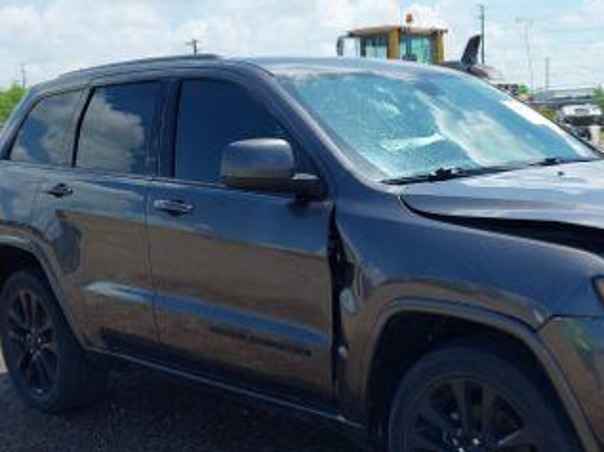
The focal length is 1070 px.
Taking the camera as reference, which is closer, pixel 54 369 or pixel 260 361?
pixel 260 361

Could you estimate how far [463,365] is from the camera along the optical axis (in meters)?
3.51

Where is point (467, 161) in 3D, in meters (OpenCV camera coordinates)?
(0.68, -0.27, 4.35)

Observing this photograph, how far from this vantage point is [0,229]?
608 cm

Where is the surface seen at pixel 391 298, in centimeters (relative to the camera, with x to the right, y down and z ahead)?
(31, 25, 371)

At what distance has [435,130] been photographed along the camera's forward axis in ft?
14.8

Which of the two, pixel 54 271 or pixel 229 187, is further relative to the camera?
pixel 54 271

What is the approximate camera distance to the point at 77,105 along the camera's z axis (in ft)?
18.8

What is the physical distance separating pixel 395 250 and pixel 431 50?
61.0 feet

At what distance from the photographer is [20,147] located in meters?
6.16

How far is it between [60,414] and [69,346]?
1.56 feet

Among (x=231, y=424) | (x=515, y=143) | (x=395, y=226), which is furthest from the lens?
(x=231, y=424)

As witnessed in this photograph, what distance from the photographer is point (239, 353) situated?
176 inches

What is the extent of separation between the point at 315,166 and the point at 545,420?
1407mm

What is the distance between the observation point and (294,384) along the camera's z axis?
13.9ft

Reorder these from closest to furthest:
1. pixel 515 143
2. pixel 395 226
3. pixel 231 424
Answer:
pixel 395 226
pixel 515 143
pixel 231 424

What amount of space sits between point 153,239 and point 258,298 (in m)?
0.77

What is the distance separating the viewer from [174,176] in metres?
4.87

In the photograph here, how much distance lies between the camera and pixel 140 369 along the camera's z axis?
521cm

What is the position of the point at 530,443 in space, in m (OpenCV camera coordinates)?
(0.74, 0.70, 3.37)

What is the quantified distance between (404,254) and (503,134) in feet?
4.19

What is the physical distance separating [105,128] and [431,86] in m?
1.66

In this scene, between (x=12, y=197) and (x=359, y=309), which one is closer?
(x=359, y=309)
